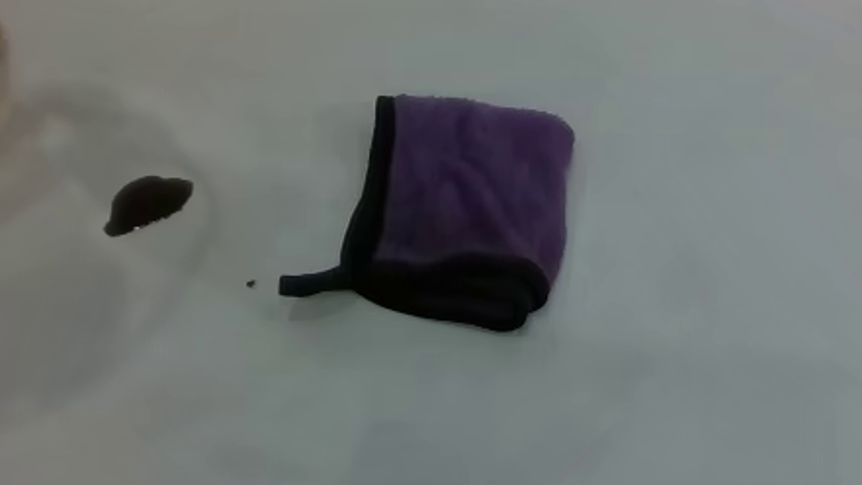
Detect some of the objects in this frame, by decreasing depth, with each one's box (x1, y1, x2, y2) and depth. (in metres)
- small dark brown object: [106, 176, 194, 237]; 0.612 m
- purple cloth: [280, 96, 575, 331]; 0.578 m

